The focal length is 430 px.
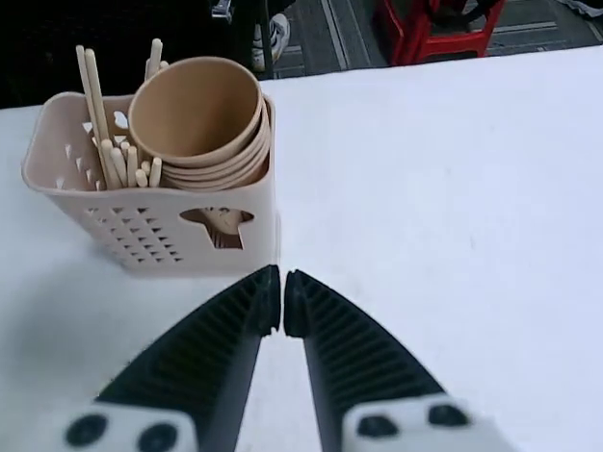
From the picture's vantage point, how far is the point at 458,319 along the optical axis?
374 millimetres

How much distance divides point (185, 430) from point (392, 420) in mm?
36

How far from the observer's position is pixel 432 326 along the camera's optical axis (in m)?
0.37

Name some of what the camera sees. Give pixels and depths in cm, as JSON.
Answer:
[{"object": "paper cups", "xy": [193, 112], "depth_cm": 28.3}]

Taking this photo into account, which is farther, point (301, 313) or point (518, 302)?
point (518, 302)

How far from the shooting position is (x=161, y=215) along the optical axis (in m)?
0.29

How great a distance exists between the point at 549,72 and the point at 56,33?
77.1 centimetres

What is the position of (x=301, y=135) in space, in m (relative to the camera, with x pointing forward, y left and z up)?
(0.468, 0.000, 0.098)

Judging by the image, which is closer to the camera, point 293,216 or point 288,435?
point 288,435

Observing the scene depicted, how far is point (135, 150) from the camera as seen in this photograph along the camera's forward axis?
22.7 centimetres

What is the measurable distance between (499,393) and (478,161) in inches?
8.98

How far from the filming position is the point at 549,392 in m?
0.35

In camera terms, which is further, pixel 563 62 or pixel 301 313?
pixel 563 62

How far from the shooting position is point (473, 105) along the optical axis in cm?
48.4

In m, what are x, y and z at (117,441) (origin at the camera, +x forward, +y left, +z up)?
(0.071, 0.030, -0.035)

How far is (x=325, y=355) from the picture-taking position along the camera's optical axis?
10.0 cm

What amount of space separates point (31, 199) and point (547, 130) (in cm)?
53.8

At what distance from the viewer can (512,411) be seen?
341 mm
